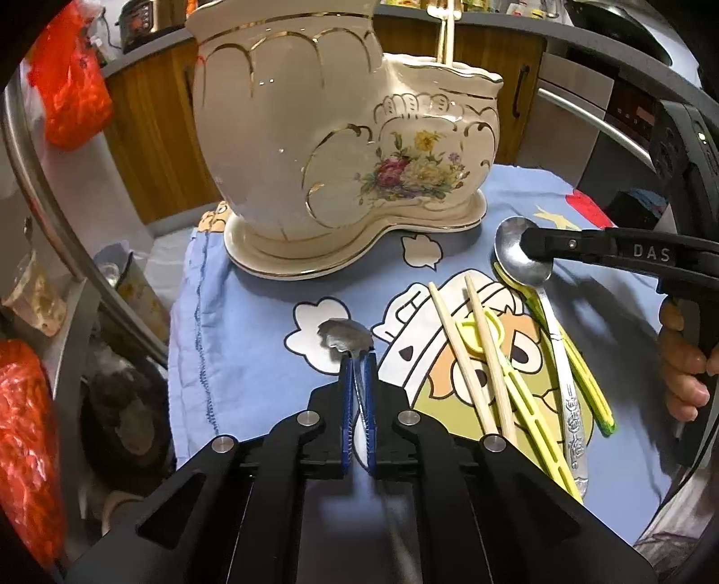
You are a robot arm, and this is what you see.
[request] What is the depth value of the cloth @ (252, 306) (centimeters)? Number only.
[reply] 14.8
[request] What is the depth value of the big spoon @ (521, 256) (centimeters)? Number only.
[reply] 15.9
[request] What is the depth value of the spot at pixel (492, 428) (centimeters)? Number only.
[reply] 10.7
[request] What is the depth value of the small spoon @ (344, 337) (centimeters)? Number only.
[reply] 13.7
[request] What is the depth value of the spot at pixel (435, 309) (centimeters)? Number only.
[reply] 15.2
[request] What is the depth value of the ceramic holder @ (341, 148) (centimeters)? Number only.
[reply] 9.4
